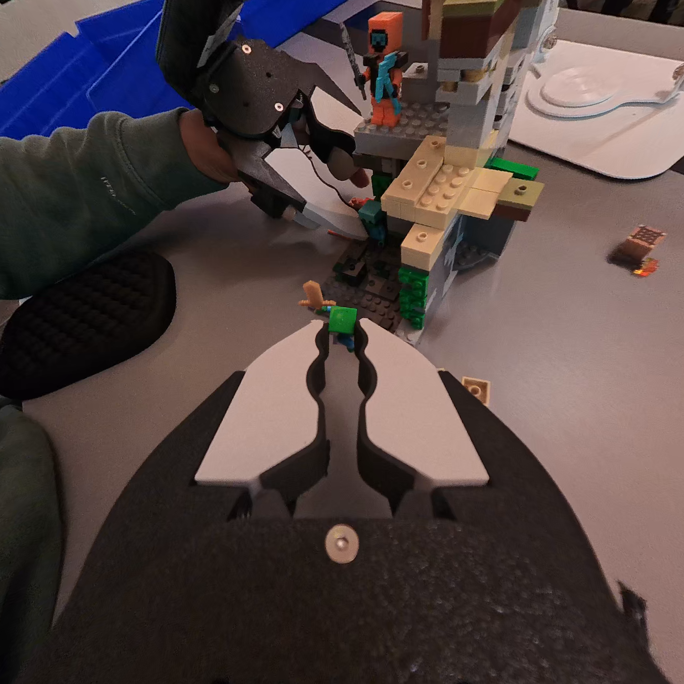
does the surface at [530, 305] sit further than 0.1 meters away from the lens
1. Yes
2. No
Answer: 1.
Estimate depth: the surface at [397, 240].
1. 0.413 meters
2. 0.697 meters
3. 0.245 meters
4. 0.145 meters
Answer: 3.
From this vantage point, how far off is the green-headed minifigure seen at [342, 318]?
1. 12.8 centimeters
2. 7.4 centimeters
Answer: 1.
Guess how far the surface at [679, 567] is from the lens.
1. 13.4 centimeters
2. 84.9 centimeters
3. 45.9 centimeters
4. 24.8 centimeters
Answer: 1.
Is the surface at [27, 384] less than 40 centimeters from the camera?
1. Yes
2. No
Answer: 1.
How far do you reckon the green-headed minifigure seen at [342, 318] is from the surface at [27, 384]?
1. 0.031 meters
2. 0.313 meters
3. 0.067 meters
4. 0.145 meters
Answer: 2.
